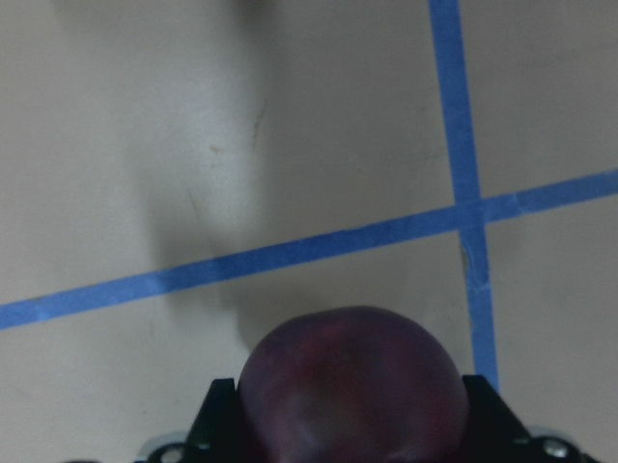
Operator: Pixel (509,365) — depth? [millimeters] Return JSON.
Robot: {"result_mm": 193}
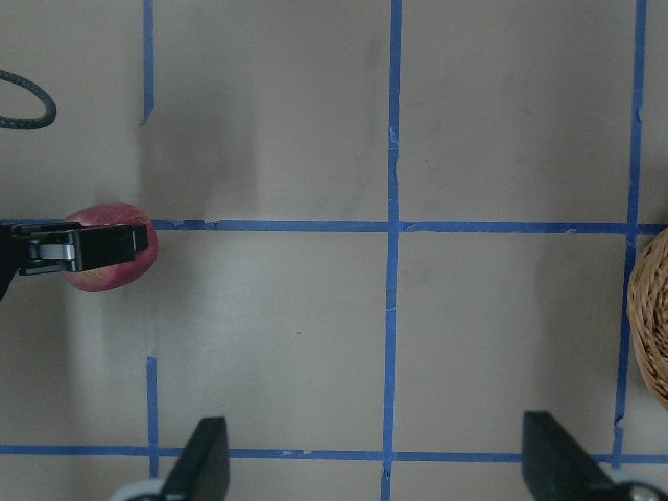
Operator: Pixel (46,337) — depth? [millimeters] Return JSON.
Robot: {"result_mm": 503}
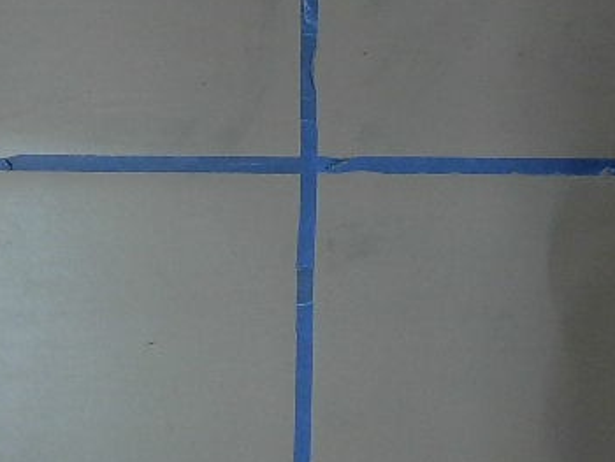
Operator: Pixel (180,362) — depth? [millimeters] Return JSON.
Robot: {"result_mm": 495}
